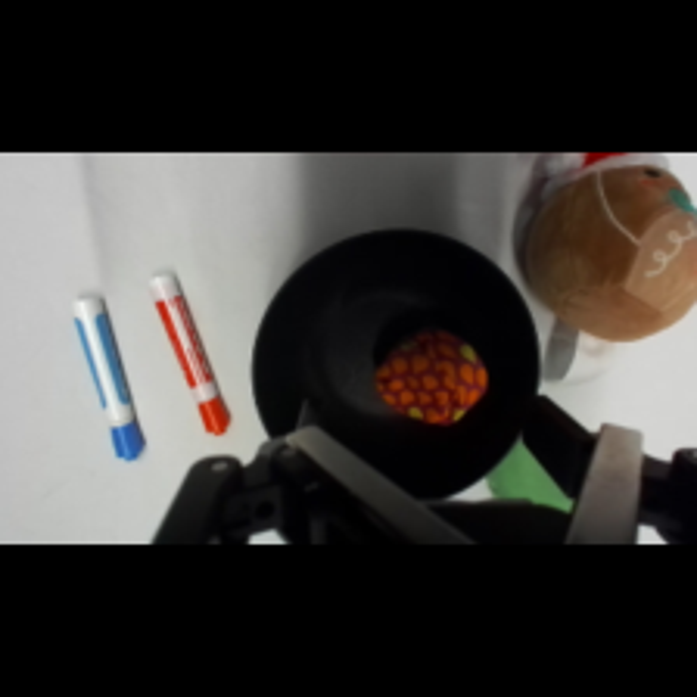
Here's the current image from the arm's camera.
| the spot at (157, 490) z distance from camera (millimeters) | 305 |
| which nearer the tan-orange ball near (611, 250) vs the red marker near (191, 353) | tan-orange ball |
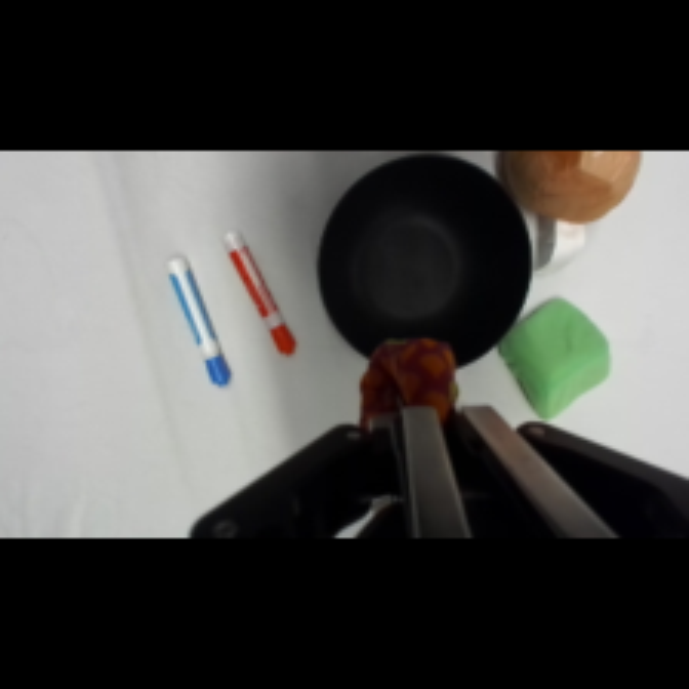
| the spot at (167, 404) z distance from camera (millimeters) | 370 |
| which nearer the spot at (53, 379) vs the red ball near (410, 373) | red ball near (410, 373) |
